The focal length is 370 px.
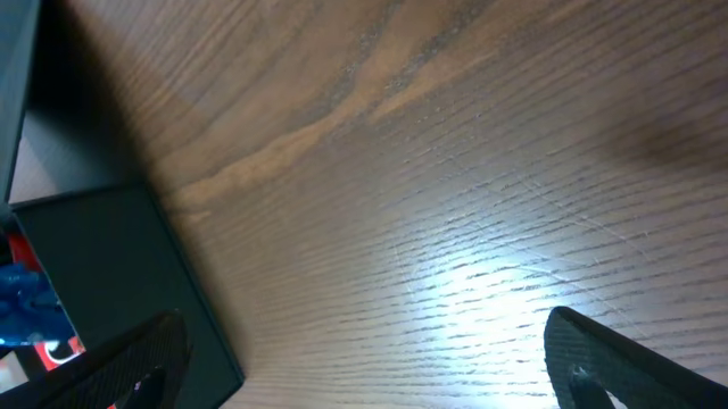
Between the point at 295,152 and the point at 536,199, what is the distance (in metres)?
0.117

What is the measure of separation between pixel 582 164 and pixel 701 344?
0.240ft

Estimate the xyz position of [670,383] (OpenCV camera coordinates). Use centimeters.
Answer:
(4.9, 2.8, 5.7)

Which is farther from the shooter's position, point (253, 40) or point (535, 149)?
point (253, 40)

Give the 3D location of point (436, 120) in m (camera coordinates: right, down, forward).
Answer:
(0.031, -0.033, 0.150)

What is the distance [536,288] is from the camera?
148 millimetres

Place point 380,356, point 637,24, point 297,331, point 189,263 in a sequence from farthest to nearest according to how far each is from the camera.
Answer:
point 189,263 → point 297,331 → point 380,356 → point 637,24

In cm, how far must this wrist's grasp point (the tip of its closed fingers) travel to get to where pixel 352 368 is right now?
14.1

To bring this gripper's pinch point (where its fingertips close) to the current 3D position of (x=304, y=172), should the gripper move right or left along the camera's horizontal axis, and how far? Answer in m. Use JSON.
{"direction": "left", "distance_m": 0.029}

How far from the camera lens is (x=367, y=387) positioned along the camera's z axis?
21.8cm

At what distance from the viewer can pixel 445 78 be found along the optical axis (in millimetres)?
143

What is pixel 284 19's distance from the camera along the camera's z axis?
17.3cm

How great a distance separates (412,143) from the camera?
0.158 metres

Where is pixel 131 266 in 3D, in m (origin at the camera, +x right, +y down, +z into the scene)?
(-0.161, 0.045, 0.257)

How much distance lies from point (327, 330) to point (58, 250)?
175 millimetres

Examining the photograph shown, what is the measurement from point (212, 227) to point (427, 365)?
16.3cm

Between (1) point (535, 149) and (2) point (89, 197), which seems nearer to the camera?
(1) point (535, 149)

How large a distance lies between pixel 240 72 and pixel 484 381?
19.9cm

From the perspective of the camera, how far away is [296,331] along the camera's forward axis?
0.777 ft

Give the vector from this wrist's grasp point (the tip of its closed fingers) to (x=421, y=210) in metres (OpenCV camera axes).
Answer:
(0.027, -0.031, 0.071)

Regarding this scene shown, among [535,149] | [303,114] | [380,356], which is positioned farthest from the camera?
[380,356]

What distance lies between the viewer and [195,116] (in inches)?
8.95

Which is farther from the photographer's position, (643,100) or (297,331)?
(297,331)

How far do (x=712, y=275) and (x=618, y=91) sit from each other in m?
0.067

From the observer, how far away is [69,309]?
22.5 cm

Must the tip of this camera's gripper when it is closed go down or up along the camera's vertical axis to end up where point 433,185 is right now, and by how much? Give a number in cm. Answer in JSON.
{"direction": "up", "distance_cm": 4.2}

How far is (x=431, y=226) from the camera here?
0.542 ft
